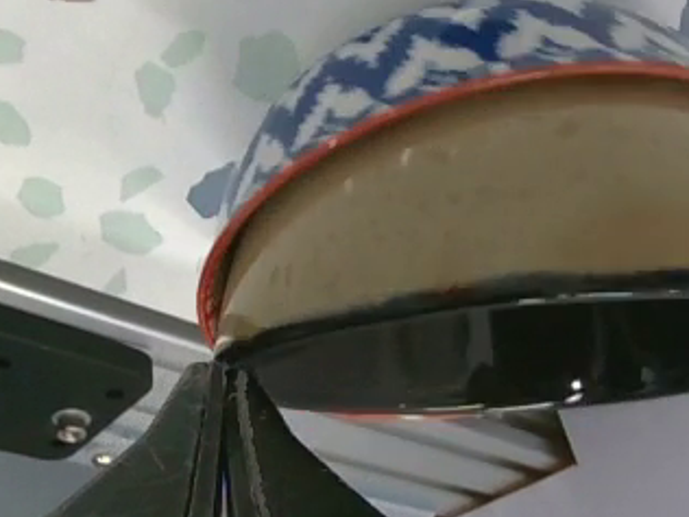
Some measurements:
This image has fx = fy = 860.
In this image, the depth of the spot at x=594, y=171 is roughly 12.7 centimeters.
The estimated depth of the spot at x=286, y=169 from the camera is 14.4 centimeters.
Of the spot at x=79, y=175 and the spot at x=613, y=11, the one nearer the lens is the spot at x=613, y=11.
In camera coordinates, the spot at x=264, y=92 has a depth of 20.0 centimeters.
